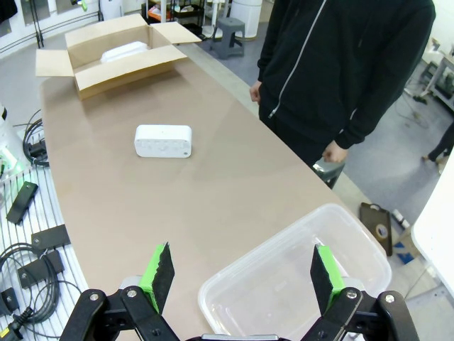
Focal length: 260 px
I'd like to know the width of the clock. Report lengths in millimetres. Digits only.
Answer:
78
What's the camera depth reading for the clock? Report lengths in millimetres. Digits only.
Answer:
579
